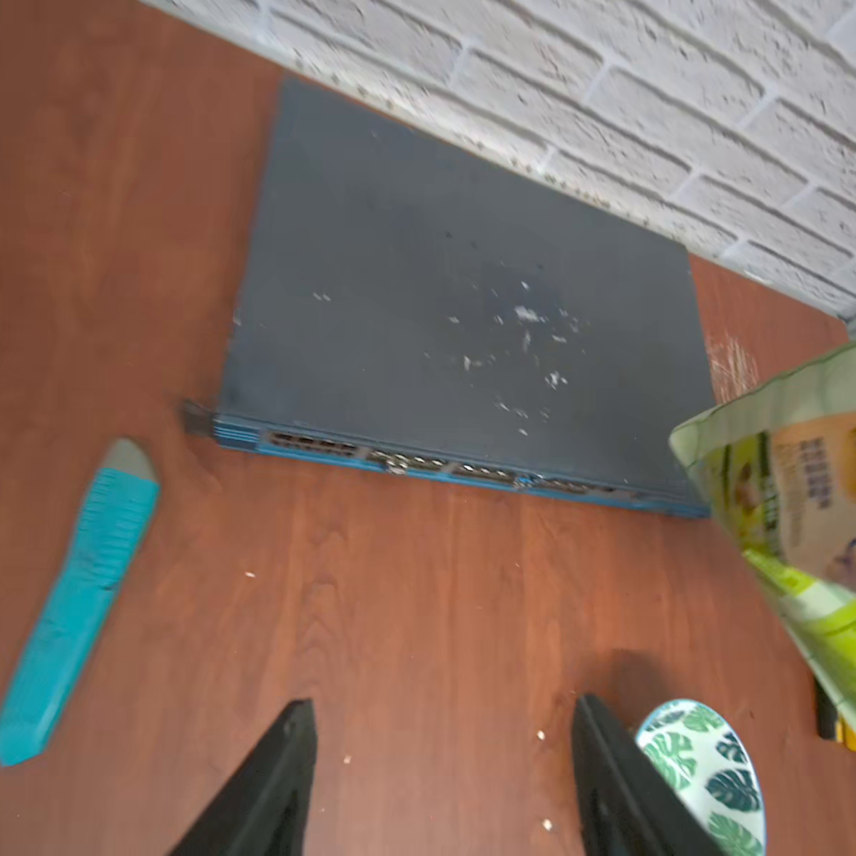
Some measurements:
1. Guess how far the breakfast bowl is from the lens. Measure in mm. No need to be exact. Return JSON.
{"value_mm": 353}
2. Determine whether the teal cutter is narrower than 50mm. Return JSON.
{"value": true}
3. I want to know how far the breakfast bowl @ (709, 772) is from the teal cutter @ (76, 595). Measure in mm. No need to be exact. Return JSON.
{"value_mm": 431}
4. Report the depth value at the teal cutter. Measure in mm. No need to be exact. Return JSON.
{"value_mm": 258}
